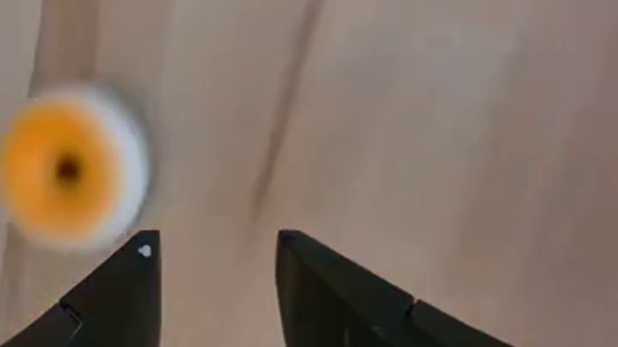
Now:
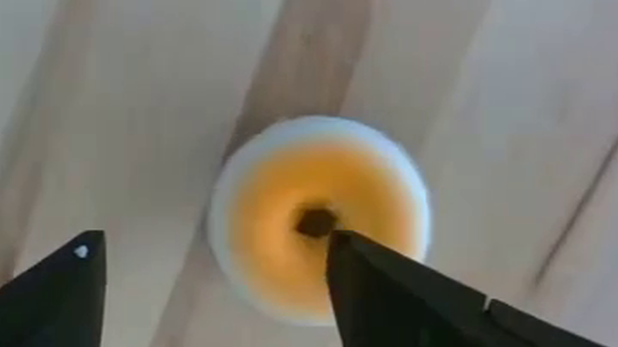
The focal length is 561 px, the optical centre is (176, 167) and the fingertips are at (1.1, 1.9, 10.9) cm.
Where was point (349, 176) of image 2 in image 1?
[71, 133]
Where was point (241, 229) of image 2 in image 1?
[8, 180]
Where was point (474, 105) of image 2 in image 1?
[183, 57]
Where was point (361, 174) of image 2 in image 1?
[78, 131]
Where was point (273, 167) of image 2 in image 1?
[22, 132]
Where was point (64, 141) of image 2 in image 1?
out of view
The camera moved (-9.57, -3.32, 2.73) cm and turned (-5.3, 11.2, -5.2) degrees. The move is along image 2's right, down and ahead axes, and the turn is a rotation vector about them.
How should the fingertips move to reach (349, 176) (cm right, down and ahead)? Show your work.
Match in image 1: (71, 133)
Lens distortion: small
With the camera's turn undone = (71, 133) rotated by (5.3, -11.2, 5.2) degrees = (-44, 62)
Disparity in x = -44 - 349 = -393 px
Pixels from centre = -44 - 176 = -220 px
Depth = (focal length · move right - pixels from centre · move ahead) / disparity = (561 · (-9.57) - (-220) · 2.73) / (-393) = (-5368.77 - (-600.6)) / (-393) = -4768.17 / (-393) = 12.1 cm
Right of the camera = (x - centre x) · depth / focal length = (349 - 176) · 12.1 / 561 = 3.7 cm
Down from the camera = (y - centre y) · depth / focal length = (176 - 167) · 12.1 / 561 = 0.2 cm
From the fingertips = (right, down, depth) - fingertips = (3.7, 0.2, 12.1) - (1.1, 1.9, 10.9) = (2.6, -1.7, 1.2) cm
If I closed now, would that point be between the fingertips? no
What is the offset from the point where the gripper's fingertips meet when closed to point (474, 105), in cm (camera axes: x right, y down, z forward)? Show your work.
Match in image 1: (183, 57)
Lens distortion: small
With the camera's turn undone = (183, 57) rotated by (5.3, -11.2, 5.2) degrees = (84, -4)
Disparity in x = 84 - 474 = -390 px
Pixels from centre = 84 - 176 = -92 px
Depth = (focal length · move right - pixels from centre · move ahead) / disparity = (561 · (-9.57) - (-92) · 2.73) / (-390) = (-5368.77 - (-251.16)) / (-390) = -5117.61 / (-390) = 13.1 cm
Right of the camera = (x - centre x) · depth / focal length = (474 - 176) · 13.1 / 561 = 7.0 cm
Down from the camera = (y - centre y) · depth / focal length = (105 - 167) · 13.1 / 561 = -1.4 cm
From the fingertips = (right, down, depth) - fingertips = (7.0, -1.4, 13.1) - (1.1, 1.9, 10.9) = (5.9, -3.3, 2.2) cm
If I closed now, would that point be between the fingertips? no
